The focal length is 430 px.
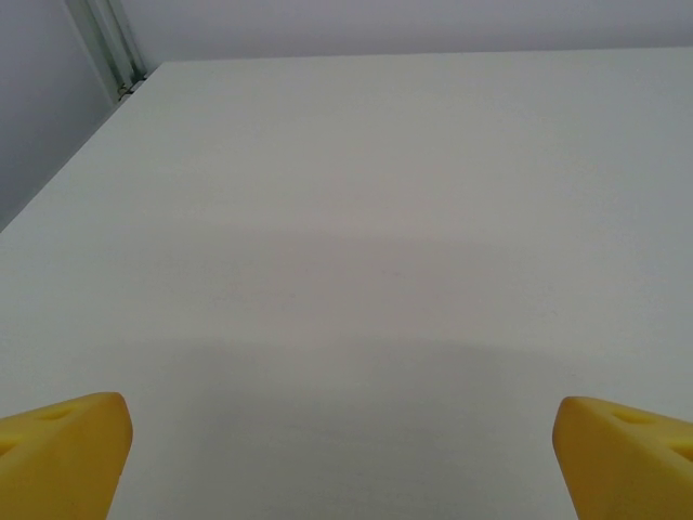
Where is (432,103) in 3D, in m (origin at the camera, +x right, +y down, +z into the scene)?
(0.070, -0.121, 0.328)

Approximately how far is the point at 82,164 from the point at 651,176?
1.232 ft

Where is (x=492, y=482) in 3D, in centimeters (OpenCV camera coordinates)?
(5.3, 7.8, 14.8)

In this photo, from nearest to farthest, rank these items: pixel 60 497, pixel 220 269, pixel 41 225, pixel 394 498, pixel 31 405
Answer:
1. pixel 60 497
2. pixel 394 498
3. pixel 31 405
4. pixel 220 269
5. pixel 41 225

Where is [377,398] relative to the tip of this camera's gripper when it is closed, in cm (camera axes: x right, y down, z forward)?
(1.2, 2.1, 7.9)

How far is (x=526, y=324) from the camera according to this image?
0.190m

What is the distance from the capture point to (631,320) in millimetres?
189

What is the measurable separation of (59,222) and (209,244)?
0.102m

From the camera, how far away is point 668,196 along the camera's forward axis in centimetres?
24.2

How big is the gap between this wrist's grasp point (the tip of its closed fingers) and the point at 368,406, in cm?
8.0

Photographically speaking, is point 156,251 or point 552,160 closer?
point 156,251

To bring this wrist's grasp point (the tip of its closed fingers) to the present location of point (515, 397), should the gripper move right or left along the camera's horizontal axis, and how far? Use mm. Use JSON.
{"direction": "right", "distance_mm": 67}

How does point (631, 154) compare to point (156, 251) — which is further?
point (631, 154)

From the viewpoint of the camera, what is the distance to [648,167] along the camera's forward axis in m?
0.262

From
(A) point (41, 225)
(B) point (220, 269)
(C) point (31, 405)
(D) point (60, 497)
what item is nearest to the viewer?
(D) point (60, 497)

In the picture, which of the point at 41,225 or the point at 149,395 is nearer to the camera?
the point at 149,395

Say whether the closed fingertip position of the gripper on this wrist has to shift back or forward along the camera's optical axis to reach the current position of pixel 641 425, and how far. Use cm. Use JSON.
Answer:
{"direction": "back", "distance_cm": 1.8}

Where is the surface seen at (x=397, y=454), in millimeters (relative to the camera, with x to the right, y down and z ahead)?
(20, 72, 157)

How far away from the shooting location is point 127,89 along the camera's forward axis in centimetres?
39.9

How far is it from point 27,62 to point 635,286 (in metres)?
0.434

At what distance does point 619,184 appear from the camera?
0.252m

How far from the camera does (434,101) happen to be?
0.330 metres

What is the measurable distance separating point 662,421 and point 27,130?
0.412 metres

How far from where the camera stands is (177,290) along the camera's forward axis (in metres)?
0.216

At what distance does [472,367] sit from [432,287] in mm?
45

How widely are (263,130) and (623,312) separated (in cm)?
25.3

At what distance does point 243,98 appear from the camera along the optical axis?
351 mm
